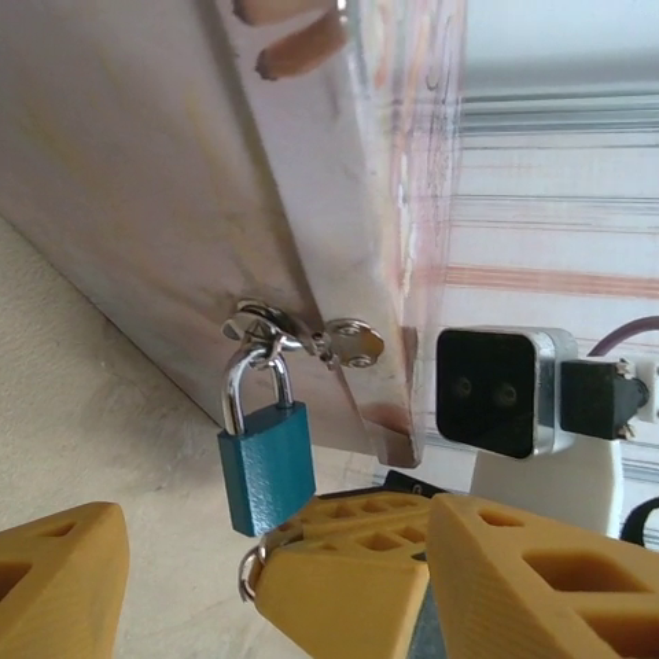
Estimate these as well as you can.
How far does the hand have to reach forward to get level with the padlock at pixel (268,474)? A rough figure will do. roughly 1 in
